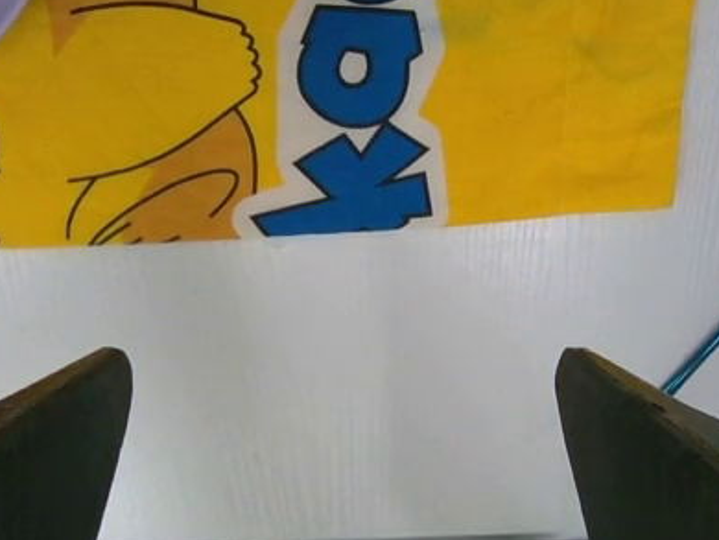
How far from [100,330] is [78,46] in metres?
0.125

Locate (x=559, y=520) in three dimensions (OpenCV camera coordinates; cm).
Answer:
(10.5, 13.2, 38.0)

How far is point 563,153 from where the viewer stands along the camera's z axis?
28.6cm

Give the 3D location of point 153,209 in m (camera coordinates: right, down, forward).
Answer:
(-0.084, -0.025, 0.296)

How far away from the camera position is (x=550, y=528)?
0.383 metres

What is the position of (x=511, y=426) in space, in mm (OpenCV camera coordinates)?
(74, 76, 351)

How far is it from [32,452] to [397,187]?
0.208 metres

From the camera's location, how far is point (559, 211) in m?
0.297

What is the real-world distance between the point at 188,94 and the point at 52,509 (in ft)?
0.641

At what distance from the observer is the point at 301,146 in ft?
0.935

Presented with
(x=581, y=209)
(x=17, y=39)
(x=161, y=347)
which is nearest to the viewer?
(x=17, y=39)

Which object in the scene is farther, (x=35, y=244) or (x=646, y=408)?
(x=35, y=244)

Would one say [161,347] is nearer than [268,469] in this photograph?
Yes

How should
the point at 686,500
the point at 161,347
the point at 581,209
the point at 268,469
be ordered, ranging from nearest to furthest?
1. the point at 686,500
2. the point at 581,209
3. the point at 161,347
4. the point at 268,469

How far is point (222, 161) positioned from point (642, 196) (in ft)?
0.562

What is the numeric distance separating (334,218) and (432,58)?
0.075 meters

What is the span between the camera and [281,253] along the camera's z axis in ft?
1.005

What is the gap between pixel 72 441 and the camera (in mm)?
118

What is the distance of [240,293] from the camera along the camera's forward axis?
315 millimetres

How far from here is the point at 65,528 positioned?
116 millimetres

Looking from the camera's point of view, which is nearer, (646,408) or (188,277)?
(646,408)

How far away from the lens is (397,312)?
320 millimetres

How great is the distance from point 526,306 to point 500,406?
0.181ft
